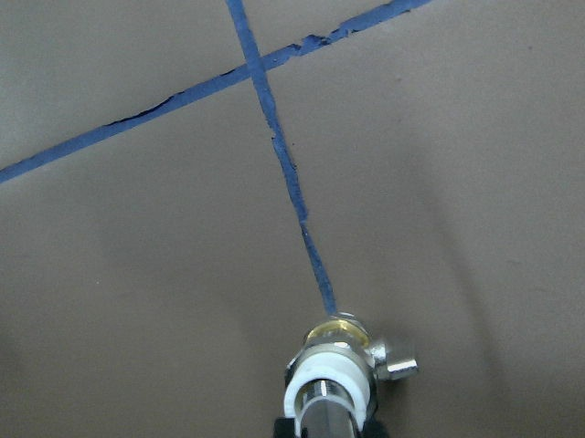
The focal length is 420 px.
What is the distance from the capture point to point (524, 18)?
240 mm

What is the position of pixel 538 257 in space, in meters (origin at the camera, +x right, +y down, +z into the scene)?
(0.139, 0.023, 0.239)

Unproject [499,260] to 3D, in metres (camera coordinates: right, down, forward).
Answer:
(0.119, 0.025, 0.243)

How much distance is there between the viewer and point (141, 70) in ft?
0.960

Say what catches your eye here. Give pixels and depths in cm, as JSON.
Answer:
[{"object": "silver pipe", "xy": [326, 409], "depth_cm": 15.4}]

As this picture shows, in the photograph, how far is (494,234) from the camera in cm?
24.4

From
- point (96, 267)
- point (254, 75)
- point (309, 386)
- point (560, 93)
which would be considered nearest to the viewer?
point (309, 386)

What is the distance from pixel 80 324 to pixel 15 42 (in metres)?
0.217

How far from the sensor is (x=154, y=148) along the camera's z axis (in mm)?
290

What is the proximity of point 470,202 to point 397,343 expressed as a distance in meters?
0.095

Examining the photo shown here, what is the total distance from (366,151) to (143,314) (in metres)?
0.186

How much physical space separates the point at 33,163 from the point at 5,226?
53mm

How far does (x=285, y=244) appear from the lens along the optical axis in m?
0.270

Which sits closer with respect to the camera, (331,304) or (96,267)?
(331,304)

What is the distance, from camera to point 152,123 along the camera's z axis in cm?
29.1

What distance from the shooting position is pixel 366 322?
0.851ft

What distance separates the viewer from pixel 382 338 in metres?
0.257

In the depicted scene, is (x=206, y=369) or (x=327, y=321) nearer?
(x=327, y=321)
